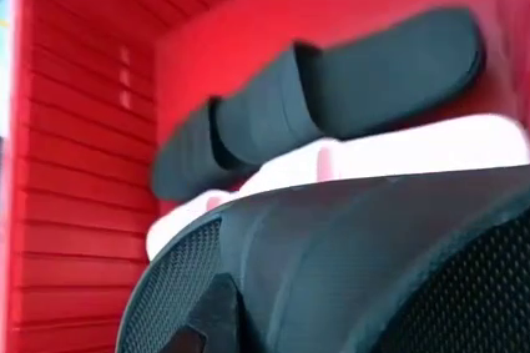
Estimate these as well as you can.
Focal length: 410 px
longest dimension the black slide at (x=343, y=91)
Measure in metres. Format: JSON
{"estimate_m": 0.239}
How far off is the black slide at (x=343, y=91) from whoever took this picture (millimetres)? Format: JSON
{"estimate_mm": 358}
